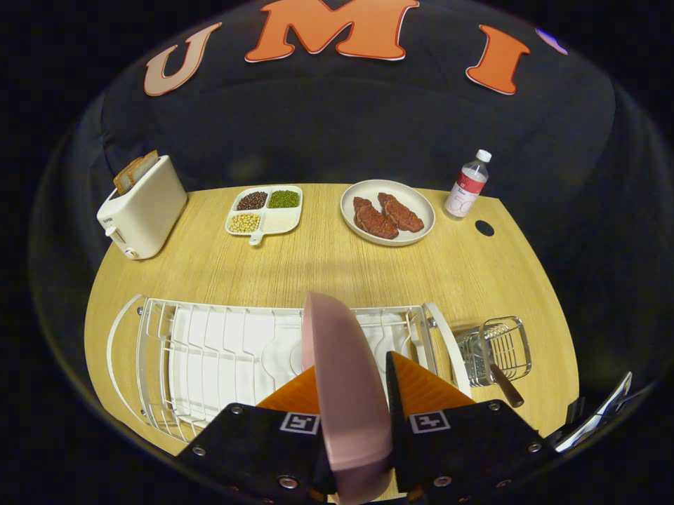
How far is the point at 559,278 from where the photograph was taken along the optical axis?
0.620 meters

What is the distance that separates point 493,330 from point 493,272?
176mm

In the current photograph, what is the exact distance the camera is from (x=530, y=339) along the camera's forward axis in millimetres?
274

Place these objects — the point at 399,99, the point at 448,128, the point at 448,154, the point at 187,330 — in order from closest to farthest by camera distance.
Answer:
the point at 187,330
the point at 399,99
the point at 448,128
the point at 448,154

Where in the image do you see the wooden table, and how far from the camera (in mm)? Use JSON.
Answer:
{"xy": [342, 270], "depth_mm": 361}

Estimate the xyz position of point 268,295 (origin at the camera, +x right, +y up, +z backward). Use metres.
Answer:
(-0.103, -0.072, -0.325)

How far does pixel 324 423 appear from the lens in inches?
2.41

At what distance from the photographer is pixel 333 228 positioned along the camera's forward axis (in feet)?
1.392

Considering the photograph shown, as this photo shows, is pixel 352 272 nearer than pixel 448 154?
Yes

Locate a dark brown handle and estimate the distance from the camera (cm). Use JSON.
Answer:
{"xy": [505, 386], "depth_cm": 14.3}

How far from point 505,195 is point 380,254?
532 millimetres

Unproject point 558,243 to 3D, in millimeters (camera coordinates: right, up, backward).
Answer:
(932, 62, -635)

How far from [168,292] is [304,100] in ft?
1.652

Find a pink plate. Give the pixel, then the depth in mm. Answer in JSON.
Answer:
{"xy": [346, 382], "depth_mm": 85}

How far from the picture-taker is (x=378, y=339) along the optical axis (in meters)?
0.279

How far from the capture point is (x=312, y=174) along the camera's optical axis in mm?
564

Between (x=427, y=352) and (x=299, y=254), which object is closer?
(x=427, y=352)

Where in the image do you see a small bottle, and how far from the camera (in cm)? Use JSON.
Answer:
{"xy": [467, 186], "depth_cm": 38.6}

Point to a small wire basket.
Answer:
(500, 347)

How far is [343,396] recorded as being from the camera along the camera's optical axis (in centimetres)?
7.7

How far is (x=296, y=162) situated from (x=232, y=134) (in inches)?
7.70

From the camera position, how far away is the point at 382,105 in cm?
39.4

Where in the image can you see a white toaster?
[142,207]
